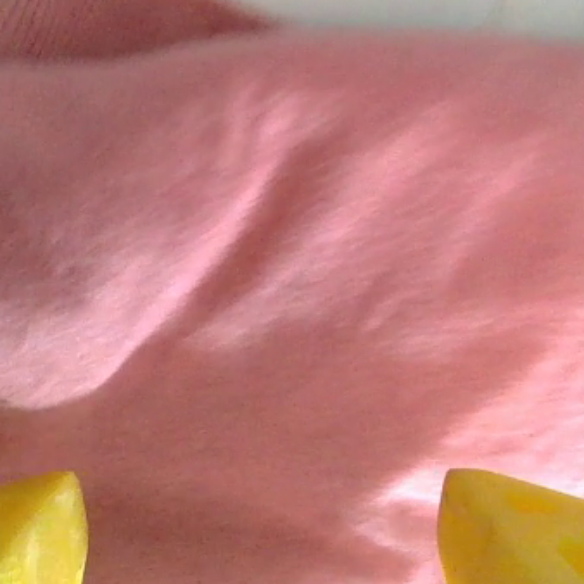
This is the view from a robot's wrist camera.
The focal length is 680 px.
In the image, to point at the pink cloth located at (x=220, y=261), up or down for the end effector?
up
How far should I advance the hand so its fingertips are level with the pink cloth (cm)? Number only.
1.1
